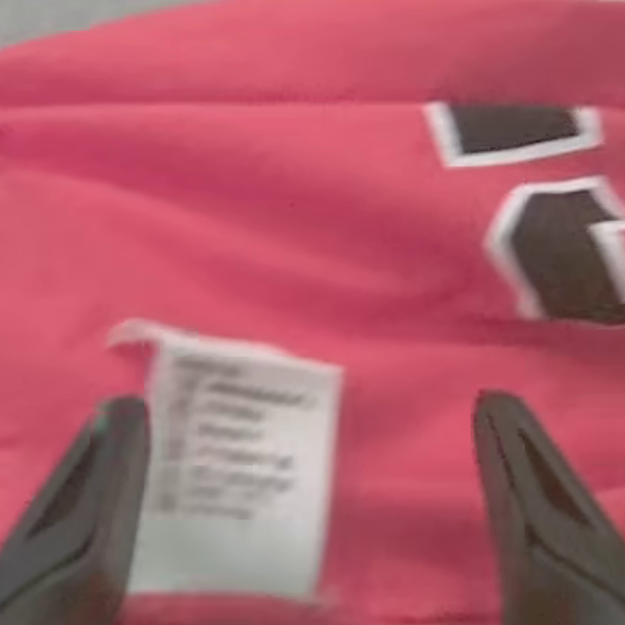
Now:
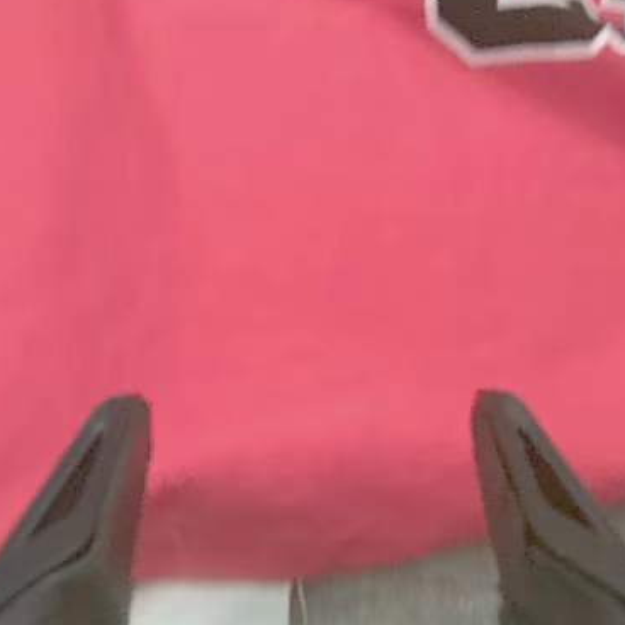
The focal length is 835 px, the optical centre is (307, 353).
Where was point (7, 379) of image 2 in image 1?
out of view
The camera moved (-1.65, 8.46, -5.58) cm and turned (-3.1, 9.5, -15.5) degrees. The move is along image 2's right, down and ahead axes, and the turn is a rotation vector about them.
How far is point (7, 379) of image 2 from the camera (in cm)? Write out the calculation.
Same point in image 1: out of view, so can't triangulate
Estimated depth ≈ 12.6 cm
